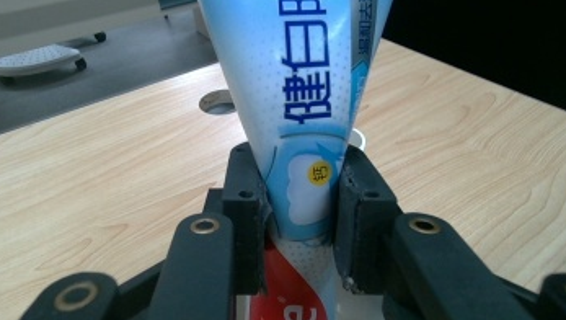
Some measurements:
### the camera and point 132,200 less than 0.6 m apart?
yes

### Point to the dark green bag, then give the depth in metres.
I don't see the dark green bag anywhere in the frame.

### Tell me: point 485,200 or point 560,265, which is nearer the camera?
point 560,265

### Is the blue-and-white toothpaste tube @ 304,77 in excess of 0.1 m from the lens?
no

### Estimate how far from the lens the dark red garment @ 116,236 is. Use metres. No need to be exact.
There isn't a dark red garment in this view.

